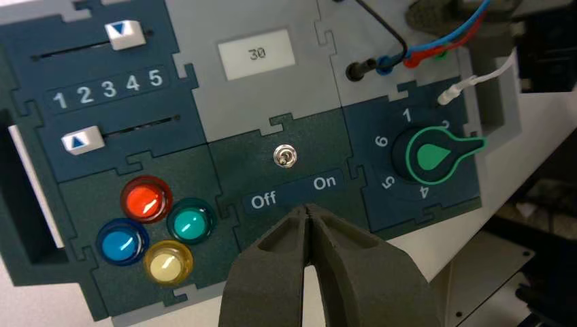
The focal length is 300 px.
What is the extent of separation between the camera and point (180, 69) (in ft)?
0.633

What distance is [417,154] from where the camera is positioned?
0.203 m

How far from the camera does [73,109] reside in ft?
0.606

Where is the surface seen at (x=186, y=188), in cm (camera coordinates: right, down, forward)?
(-6.9, 1.6, 20.1)

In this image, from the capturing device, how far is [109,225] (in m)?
0.193

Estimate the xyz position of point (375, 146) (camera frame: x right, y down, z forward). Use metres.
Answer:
(0.066, -0.013, 0.220)

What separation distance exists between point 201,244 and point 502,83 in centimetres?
25.9

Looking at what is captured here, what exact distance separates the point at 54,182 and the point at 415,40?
26.6 centimetres

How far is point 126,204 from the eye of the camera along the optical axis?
0.619 feet

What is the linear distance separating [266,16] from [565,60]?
6.29 inches

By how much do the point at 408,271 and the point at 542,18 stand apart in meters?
0.106

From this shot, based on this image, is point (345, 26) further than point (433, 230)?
No

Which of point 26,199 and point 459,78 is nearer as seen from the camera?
point 26,199

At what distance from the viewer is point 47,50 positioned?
0.587 feet

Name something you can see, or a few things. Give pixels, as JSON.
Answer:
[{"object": "white window", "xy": [256, 54]}]

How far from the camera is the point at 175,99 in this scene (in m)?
0.194

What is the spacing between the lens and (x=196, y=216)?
0.197m

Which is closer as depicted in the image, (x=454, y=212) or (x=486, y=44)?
(x=486, y=44)
